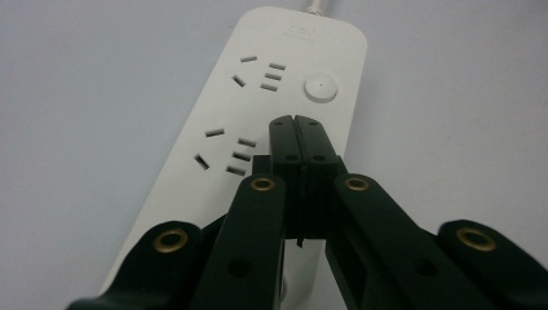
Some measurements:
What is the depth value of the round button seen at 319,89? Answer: approx. 12.7 cm
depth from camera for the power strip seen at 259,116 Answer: approx. 12.4 cm
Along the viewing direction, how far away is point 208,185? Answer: approx. 11.1 cm
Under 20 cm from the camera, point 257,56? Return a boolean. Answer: true
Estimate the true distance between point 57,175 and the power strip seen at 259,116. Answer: approx. 11.1 cm
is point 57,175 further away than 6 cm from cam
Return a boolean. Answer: true
